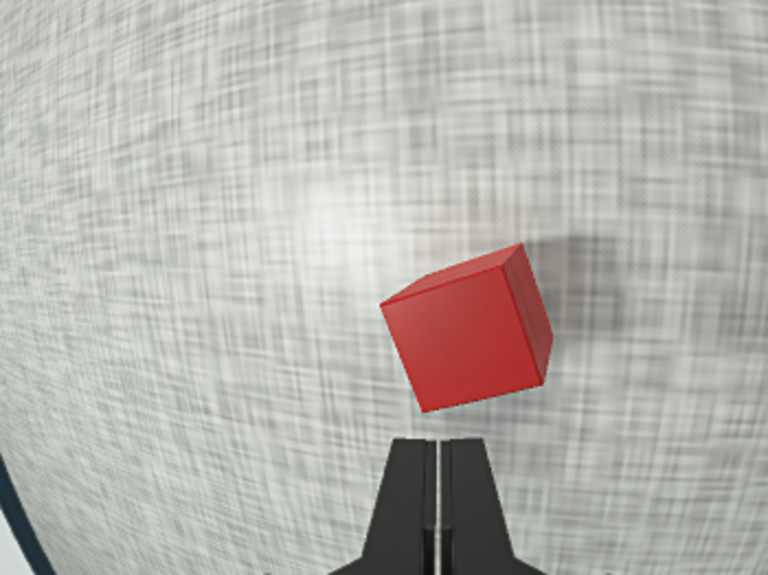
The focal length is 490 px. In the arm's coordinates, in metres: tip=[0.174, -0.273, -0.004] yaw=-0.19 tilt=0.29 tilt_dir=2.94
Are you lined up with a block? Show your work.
Block: pixel (472, 330)
Where the gripper would land: (491, 367)
Error right in the picture ~ -0.006 m
Error up in the picture ~ 0.012 m
Picture right, in the arm's axes = (cos(yaw), sin(yaw)) = (cos(-0.19), sin(-0.19)) = (0.982, -0.189)
Picture up, in the arm's axes = (-sin(yaw), cos(yaw)) = (0.189, 0.982)
Move = error right * picture right + error up * picture up = -0.006 * (0.982, -0.189) + 0.012 * (0.189, 0.982) = (-0.004, 0.013) m
Target = tip + move = (0.174, -0.273) + (-0.004, 0.013) = (0.170, -0.260) m
Length of the move = sqrt((-0.004)**2 + 0.013**2) = 0.014 m
Lined up (within 0.02 m)? 0.014 < 0.02, so yes
